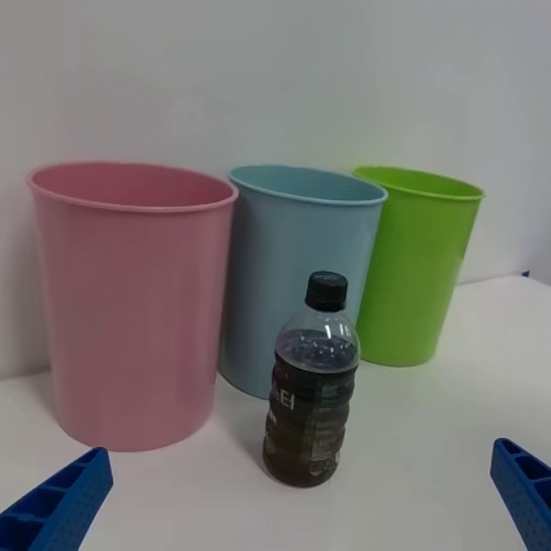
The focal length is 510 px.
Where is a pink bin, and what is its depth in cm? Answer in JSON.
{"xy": [131, 298], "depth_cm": 39.1}
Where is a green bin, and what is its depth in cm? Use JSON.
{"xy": [415, 261], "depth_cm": 59.4}
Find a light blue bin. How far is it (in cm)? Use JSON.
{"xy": [293, 267], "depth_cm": 48.5}
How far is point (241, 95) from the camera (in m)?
0.533
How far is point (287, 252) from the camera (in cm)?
48.0
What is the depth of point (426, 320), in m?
0.637
